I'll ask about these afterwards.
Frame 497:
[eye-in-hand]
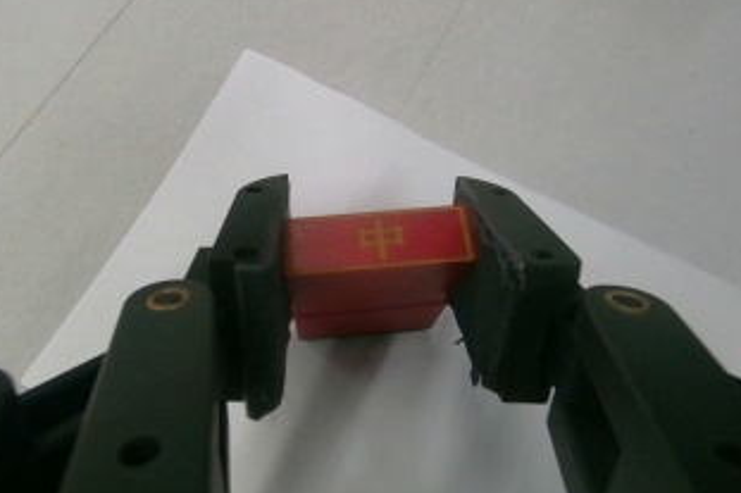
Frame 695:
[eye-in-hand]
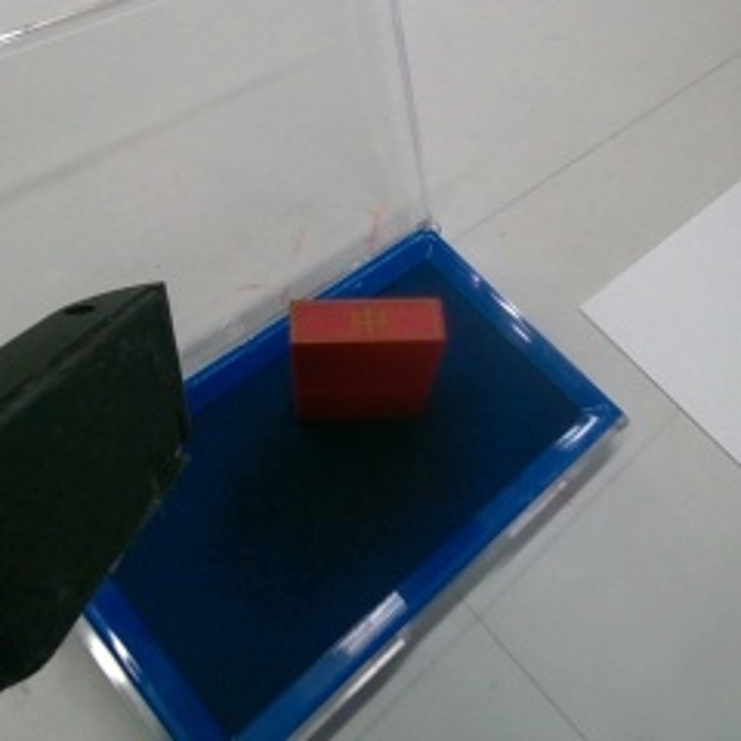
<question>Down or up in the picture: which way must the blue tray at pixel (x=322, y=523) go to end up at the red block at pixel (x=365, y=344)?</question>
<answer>up</answer>
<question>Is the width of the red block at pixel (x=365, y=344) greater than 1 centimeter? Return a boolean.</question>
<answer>true</answer>
